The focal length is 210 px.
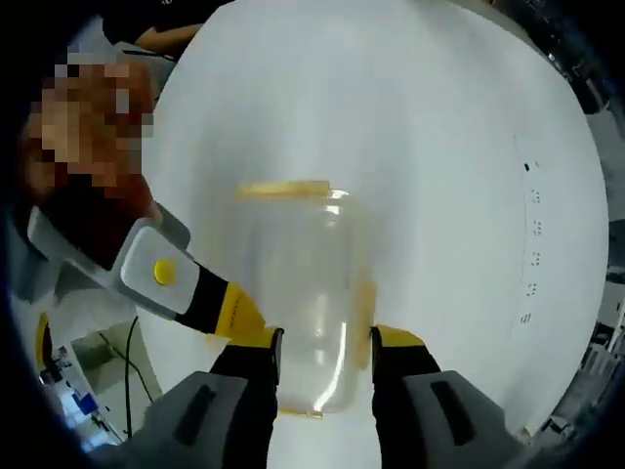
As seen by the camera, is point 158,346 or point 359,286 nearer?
point 359,286

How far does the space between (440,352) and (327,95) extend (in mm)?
320

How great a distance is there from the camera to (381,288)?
189 mm

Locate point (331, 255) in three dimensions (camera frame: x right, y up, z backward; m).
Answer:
(0.011, -0.016, -0.193)

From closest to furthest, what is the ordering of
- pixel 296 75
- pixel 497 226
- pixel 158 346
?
pixel 497 226
pixel 296 75
pixel 158 346

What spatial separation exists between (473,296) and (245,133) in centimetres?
31.6

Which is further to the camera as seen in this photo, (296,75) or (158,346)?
(158,346)

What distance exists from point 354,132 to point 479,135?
16.4cm

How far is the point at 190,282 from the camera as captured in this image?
68 millimetres

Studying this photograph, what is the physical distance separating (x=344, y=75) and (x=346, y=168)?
4.99 inches

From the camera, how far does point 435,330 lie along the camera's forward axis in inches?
7.19

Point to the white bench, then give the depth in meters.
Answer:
(430, 147), 0.181 meters

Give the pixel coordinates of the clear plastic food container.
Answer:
[303,303]

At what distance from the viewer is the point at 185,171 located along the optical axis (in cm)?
21.0

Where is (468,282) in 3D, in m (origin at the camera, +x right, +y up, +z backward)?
(0.160, -0.049, -0.178)

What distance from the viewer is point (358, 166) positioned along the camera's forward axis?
0.621 feet

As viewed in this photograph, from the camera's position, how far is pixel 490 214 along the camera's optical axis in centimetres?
17.4

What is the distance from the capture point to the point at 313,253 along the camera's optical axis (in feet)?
0.640

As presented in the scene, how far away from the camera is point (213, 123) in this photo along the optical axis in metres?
0.206
